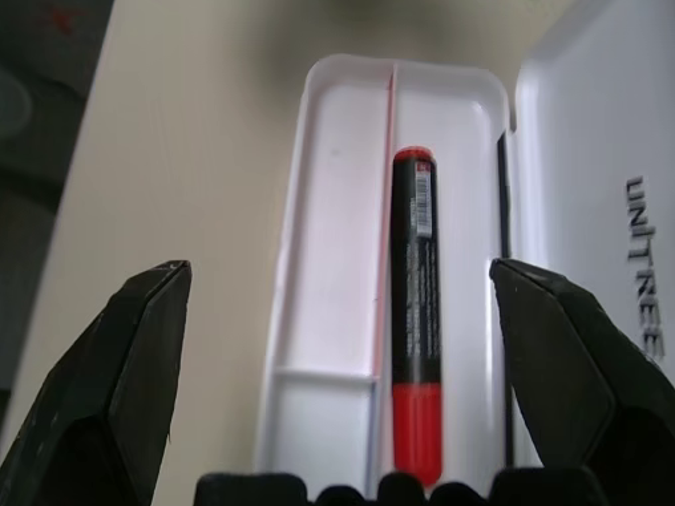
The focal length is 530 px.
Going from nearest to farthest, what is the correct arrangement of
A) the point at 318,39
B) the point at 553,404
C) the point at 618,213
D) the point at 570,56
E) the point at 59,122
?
the point at 553,404 → the point at 618,213 → the point at 570,56 → the point at 318,39 → the point at 59,122

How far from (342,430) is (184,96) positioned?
0.517 feet

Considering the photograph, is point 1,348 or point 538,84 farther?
point 1,348

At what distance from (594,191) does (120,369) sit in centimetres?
15.9

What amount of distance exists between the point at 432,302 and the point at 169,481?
0.368 ft

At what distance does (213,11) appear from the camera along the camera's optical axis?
0.816 feet

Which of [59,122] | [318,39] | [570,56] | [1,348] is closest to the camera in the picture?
[570,56]

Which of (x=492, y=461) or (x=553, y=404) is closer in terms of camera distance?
(x=553, y=404)

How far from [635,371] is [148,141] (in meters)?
0.199

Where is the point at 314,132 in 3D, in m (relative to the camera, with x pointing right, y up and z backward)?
(-0.010, 0.053, -0.227)

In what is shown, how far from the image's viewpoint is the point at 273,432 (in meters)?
0.182

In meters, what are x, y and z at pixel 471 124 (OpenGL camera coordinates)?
(0.058, 0.056, -0.232)

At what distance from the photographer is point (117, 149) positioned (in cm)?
21.8

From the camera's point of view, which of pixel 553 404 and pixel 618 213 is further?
pixel 618 213

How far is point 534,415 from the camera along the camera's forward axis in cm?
10.2

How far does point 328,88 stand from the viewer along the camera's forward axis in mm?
236

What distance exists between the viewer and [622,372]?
82mm

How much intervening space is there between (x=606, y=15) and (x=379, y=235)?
0.110 meters

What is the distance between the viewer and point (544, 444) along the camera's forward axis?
98mm

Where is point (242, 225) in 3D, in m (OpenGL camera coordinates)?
(-0.039, 0.011, -0.211)

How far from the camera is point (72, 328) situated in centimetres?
19.0

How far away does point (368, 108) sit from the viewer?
23.3cm
